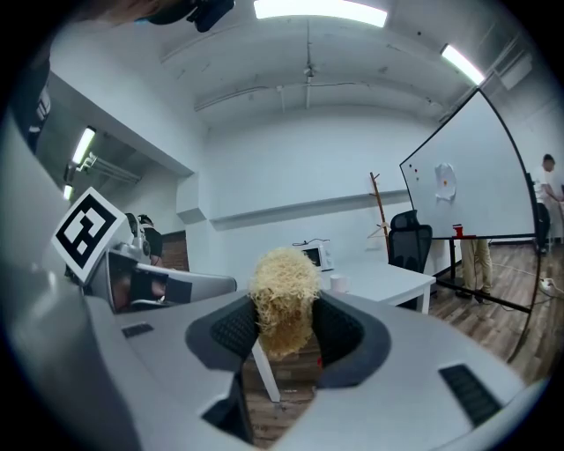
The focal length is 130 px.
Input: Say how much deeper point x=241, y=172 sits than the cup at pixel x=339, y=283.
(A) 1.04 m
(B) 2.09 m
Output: A
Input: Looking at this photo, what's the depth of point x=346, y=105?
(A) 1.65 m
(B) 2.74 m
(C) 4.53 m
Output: A
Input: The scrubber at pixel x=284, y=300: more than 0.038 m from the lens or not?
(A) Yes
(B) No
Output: A
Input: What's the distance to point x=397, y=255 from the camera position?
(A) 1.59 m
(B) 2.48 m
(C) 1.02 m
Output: C
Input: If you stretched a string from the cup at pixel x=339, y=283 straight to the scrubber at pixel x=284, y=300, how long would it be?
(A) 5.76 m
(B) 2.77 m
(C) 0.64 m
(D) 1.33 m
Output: C
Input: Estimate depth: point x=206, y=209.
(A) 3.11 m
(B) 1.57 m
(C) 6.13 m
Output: B
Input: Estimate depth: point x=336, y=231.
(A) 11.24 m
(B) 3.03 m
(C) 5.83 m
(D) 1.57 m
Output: D
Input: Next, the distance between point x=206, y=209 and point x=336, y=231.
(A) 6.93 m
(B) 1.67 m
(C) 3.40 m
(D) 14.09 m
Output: B
